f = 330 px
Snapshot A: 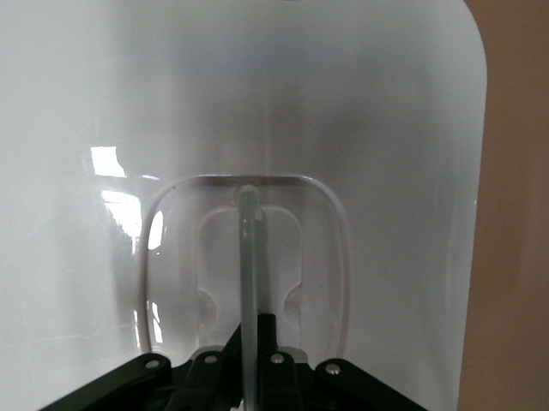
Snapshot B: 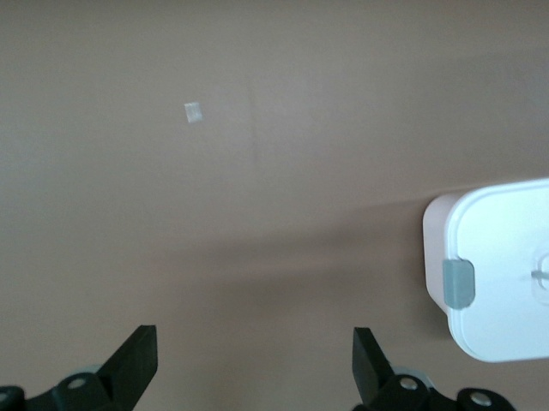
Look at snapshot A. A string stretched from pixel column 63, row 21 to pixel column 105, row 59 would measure 20 mm.
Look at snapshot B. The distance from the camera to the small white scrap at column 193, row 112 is 550 mm.
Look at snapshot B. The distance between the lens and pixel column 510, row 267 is 435 mm.
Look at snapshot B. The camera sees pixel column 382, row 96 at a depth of 549 mm.
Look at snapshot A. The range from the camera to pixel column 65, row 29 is 130 mm.
